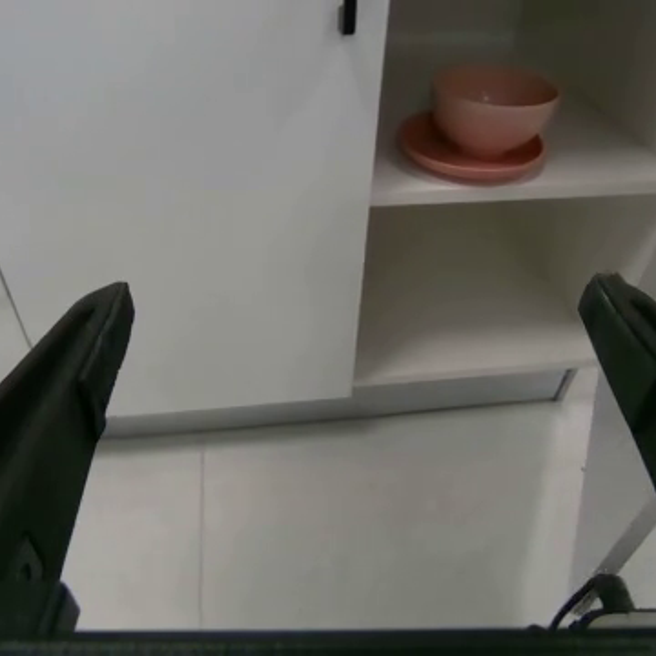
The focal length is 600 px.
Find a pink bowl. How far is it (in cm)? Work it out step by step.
Location: (509, 117)
Edges: (434, 112), (553, 112)
Apparent size = 553 - 434 = 119 px
Real size ≈ 12.9 cm
Distance from the camera = focal length × real size / apparent size = 600 × 12.9 / 119 = 65.0 cm
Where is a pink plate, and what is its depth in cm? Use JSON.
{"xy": [427, 146], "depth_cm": 69.6}
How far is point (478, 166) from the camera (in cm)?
66.6
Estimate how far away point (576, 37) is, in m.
0.855
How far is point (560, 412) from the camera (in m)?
0.929
